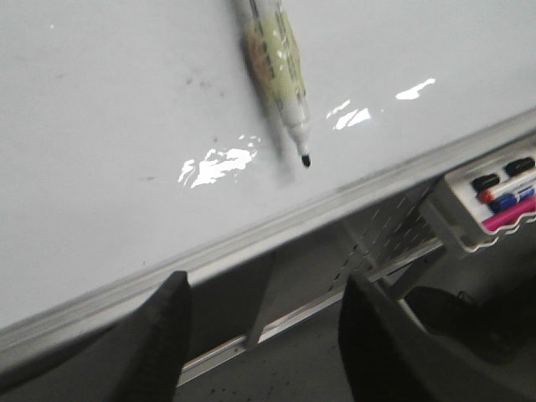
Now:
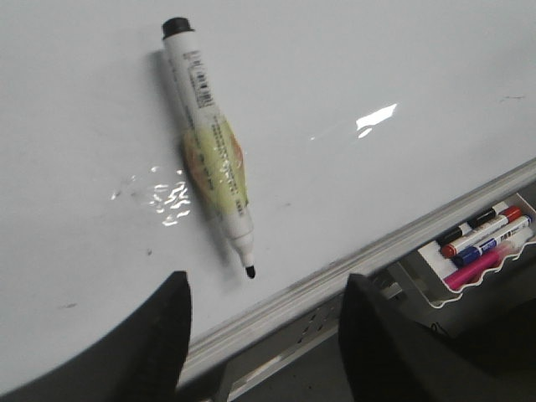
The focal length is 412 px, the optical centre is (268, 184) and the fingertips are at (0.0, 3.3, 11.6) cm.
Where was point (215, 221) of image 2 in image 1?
[273, 116]
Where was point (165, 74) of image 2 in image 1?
out of view
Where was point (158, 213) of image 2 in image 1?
[223, 103]
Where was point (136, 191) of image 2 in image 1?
[204, 81]
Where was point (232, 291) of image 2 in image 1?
[286, 185]
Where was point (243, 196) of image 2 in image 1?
[301, 85]
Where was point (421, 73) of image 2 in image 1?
out of view
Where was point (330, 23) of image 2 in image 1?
out of view
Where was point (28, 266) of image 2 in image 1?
[114, 138]
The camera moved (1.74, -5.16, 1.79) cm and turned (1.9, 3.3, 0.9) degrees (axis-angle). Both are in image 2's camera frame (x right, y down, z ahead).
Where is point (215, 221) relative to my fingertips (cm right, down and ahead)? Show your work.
In image 1: (273, 116)
Lens distortion: small
Corrected for the turn = (273, 116) rotated by (-1.9, -3.3, -0.9) degrees = (248, 130)
Parallax in y = 130 - 221 = -91 px
Pixels from centre = 130 - 184 = -54 px
Depth = (focal length * move down - pixels from centre * move ahead) / parallax = (412 * (-5.16) - (-54) * 1.79) / (-91) = (-2125.92 - (-96.66)) / (-91) = -2029.26 / (-91) = 22.3 cm
Right of the camera = (x - centre x) * depth / focal length = (215 - 268) * 22.3 / 412 = -2.9 cm
Down from the camera = (y - centre y) * depth / focal length = (221 - 184) * 22.3 / 412 = 2.0 cm
From the fingertips = (right, down, depth) - fingertips = (-2.9, 2.0, 22.3) - (0.0, 3.3, 11.6) = (-2.9, -1.3, 10.7) cm
Between the fingers? no
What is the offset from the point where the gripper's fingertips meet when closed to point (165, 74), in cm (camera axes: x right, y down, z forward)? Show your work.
In image 1: out of view, so can't triangulate
Estimated depth ~ 21.1 cm
Right of the camera = (x - centre x) * depth / focal length = (165 - 268) * 21.1 / 412 = -5.3 cm
Down from the camera = (y - centre y) * depth / focal length = (74 - 184) * 21.1 / 412 = -5.6 cm
From the fingertips = (right, down, depth) - fingertips = (-5.3, -5.6, 21.1) - (0.0, 3.3, 11.6) = (-5.3, -8.9, 9.5) cm
Between the fingers? no
